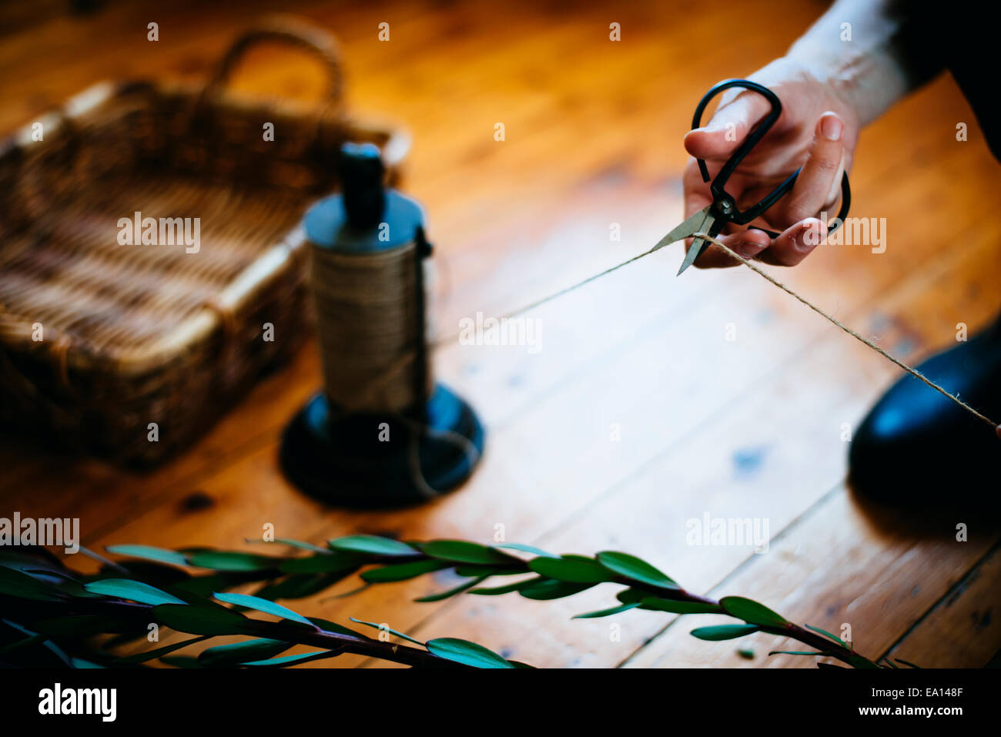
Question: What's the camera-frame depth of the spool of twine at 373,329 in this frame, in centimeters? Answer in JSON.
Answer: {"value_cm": 103.0}

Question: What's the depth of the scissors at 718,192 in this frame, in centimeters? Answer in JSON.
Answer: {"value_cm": 80.8}

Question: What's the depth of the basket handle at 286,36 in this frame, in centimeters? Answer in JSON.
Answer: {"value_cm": 122.3}

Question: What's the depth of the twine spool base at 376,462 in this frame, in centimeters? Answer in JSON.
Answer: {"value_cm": 108.4}

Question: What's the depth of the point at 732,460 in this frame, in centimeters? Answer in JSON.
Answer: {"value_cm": 111.8}

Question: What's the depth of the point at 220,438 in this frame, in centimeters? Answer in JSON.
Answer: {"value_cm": 115.2}

